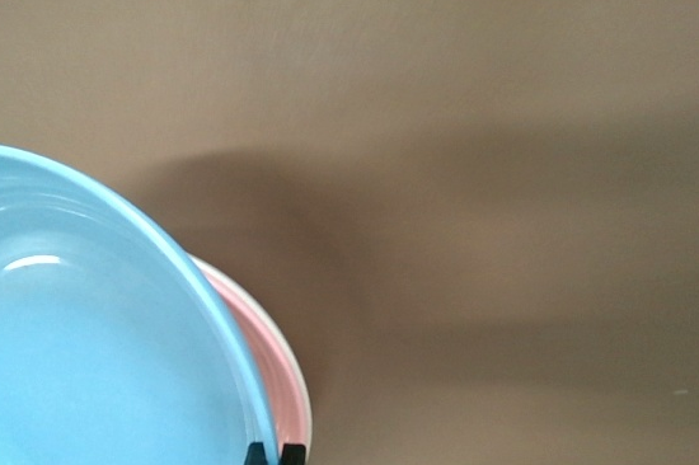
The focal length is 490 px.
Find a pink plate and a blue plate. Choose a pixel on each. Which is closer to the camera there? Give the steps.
Pink plate: pixel (278, 370), depth: about 24.6 cm
Blue plate: pixel (55, 370), depth: about 17.7 cm
Comparison: 17.7 < 24.6
Closer: blue plate
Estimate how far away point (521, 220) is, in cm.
21.2
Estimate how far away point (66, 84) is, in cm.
23.9
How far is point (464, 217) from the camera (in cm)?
21.8
